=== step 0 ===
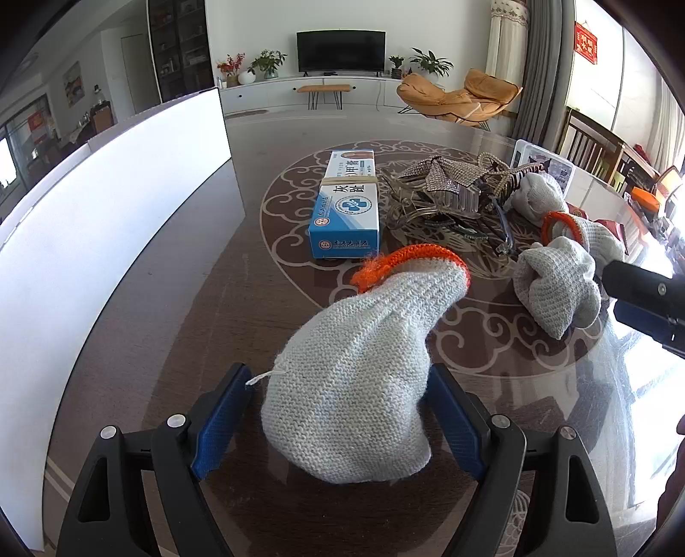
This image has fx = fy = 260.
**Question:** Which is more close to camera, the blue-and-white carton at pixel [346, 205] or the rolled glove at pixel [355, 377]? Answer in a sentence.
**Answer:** Of the two, the blue-and-white carton at pixel [346, 205] and the rolled glove at pixel [355, 377], the one nearest the camera is the rolled glove.

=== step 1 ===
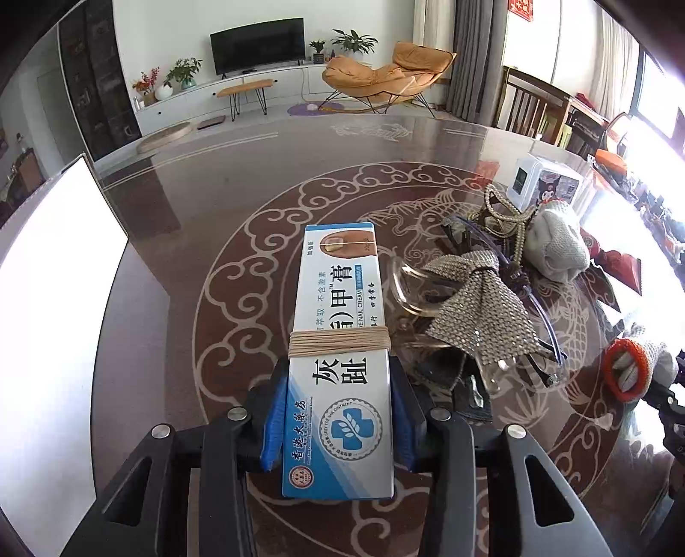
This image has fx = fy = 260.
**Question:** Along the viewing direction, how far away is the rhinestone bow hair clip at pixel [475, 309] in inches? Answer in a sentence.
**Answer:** The distance between the camera and the rhinestone bow hair clip at pixel [475, 309] comes out to 4.0 inches.

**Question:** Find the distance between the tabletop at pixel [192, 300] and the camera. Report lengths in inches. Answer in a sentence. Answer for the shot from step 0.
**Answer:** Seen from the camera, the tabletop at pixel [192, 300] lies at a depth of 6.3 inches.

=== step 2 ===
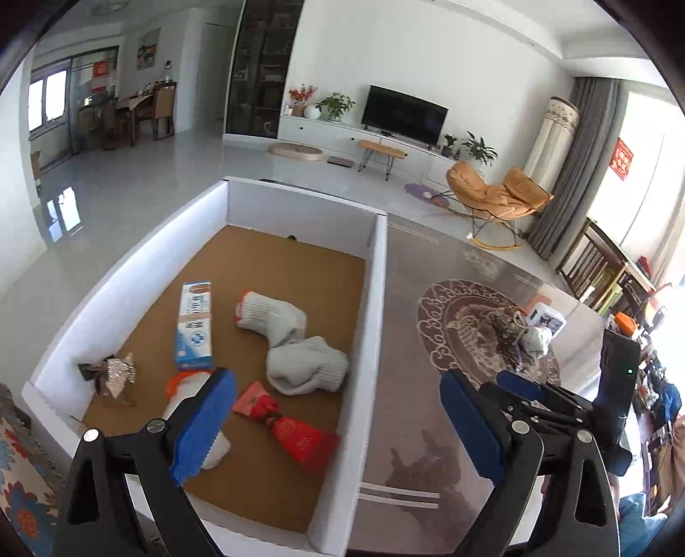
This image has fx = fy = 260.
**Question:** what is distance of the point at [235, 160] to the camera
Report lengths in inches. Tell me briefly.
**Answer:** The point at [235, 160] sits 91.0 inches from the camera.

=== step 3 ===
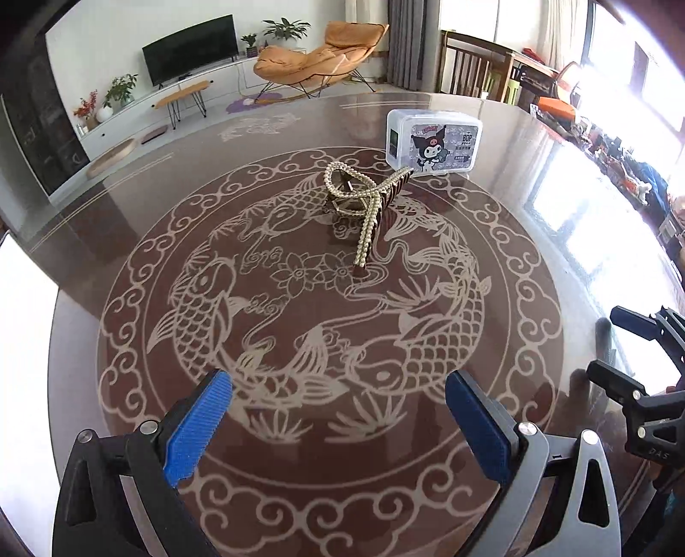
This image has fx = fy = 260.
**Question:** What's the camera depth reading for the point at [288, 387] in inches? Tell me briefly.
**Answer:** The camera depth at the point at [288, 387] is 5.1 inches.

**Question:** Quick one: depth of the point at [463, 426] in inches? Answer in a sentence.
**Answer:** Looking through the camera, the point at [463, 426] is about 3.5 inches away.

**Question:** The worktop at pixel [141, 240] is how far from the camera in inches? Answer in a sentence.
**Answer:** The photo places the worktop at pixel [141, 240] at a depth of 7.7 inches.

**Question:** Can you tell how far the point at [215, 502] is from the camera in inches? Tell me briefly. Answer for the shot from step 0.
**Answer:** The point at [215, 502] sits 3.4 inches from the camera.

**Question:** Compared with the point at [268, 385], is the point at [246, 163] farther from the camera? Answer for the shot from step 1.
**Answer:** Yep.

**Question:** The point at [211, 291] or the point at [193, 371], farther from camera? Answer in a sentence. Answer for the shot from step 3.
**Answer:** Of the two, the point at [211, 291] and the point at [193, 371], the farther is the point at [211, 291].

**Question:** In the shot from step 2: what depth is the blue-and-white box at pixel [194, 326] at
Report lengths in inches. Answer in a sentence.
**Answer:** The blue-and-white box at pixel [194, 326] lies at roughly 11.0 inches from the camera.

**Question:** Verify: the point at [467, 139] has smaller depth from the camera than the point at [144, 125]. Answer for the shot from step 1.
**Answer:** Yep.

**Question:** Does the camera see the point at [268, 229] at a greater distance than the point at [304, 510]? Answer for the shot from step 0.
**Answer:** Yep.

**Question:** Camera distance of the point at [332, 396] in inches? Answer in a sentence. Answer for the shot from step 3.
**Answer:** Along the camera's viewing axis, the point at [332, 396] is 5.0 inches out.

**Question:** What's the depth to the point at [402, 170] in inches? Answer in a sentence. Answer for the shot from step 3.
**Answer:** Relative to the camera, the point at [402, 170] sits at a depth of 7.2 inches.

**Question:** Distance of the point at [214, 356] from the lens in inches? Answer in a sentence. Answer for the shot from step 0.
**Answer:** The camera sees the point at [214, 356] at a depth of 5.3 inches.

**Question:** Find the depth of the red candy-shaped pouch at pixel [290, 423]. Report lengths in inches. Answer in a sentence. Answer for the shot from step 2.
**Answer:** The photo places the red candy-shaped pouch at pixel [290, 423] at a depth of 8.8 inches.

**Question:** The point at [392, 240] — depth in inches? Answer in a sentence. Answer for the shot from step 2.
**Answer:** In camera coordinates, the point at [392, 240] has a depth of 22.8 inches.

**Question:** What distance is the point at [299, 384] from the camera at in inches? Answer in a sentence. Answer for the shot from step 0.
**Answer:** The point at [299, 384] appears at a camera distance of 3.4 inches.

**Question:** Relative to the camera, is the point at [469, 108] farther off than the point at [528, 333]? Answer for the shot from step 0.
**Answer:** Yep.

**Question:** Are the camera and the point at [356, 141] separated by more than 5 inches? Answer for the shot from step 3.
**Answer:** Yep.

